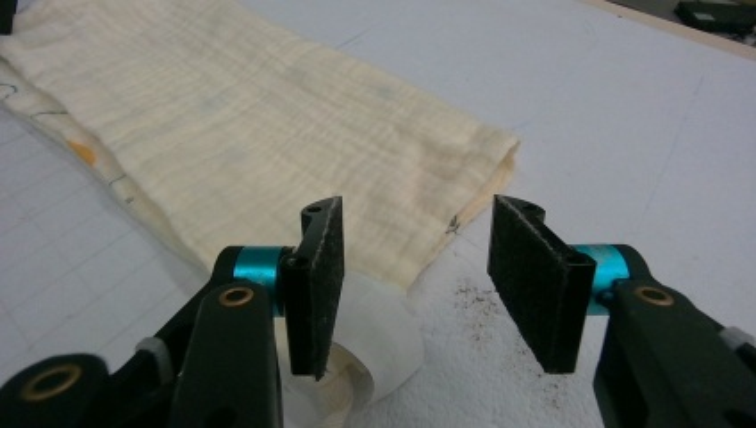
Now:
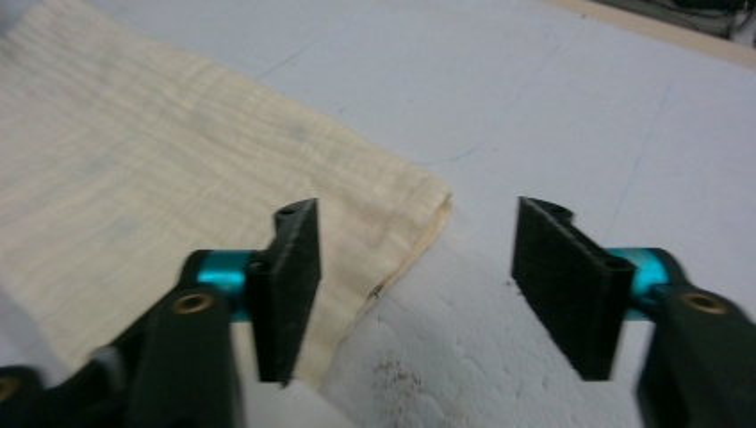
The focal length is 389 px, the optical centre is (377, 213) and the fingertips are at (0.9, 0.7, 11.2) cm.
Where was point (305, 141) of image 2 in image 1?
[391, 99]
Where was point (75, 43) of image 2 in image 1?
[188, 2]
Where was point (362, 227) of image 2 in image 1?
[440, 164]
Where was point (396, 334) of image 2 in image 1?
[472, 267]
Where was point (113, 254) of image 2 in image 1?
[227, 174]
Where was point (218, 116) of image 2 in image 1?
[314, 73]
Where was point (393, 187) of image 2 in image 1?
[469, 141]
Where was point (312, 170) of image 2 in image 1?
[396, 120]
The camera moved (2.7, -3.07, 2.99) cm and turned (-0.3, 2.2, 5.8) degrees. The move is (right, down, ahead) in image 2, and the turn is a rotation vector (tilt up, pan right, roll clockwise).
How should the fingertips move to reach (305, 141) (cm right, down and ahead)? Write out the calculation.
Match in image 1: (391, 99)
Lens distortion: small
With the camera's turn undone = (391, 99) rotated by (0.3, -2.2, -5.8) degrees = (364, 97)
Parallax in x = 364 − 305 = 59 px
Pixels from centre = 364 − 377 = -13 px
Depth = (focal length × move right − pixels from centre × move ahead) ÷ parallax = (389 × 2.7 − (-13) × 2.99) ÷ 59 = (1050.3 − (-38.87)) ÷ 59 = 1089.17 ÷ 59 = 18.5 cm
Right of the camera = (x − centre x) × depth ÷ focal length = (305 − 377) × 18.5 ÷ 389 = -3.4 cm
Down from the camera = (y − centre y) × depth ÷ focal length = (141 − 213) × 18.5 ÷ 389 = -3.4 cm
From the fingertips = (right, down, depth) − fingertips = (-3.4, -3.4, 18.5) − (0.9, 0.7, 11.2) = (-4.3, -4.1, 7.3) cm
Between the fingers? no
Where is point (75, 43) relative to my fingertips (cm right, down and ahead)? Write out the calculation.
Match in image 1: (188, 2)
Lens distortion: small
With the camera's turn undone = (188, 2) rotated by (0.3, -2.2, -5.8) degrees = (147, 16)
Parallax in x = 147 − 75 = 72 px
Pixels from centre = 147 − 377 = -230 px
Depth = (focal length × move right − pixels from centre × move ahead) ÷ parallax = (389 × 2.7 − (-230) × 2.99) ÷ 72 = (1050.3 − (-687.7)) ÷ 72 = 1738 ÷ 72 = 24.1 cm
Right of the camera ≈ -18.9 cm
Down from the camera ≈ -10.7 cm
From the fingertips = (right, down, depth) − fingertips = (-18.9, -10.7, 24.1) − (0.9, 0.7, 11.2) = (-19.8, -11.4, 12.9) cm
Between the fingers? no
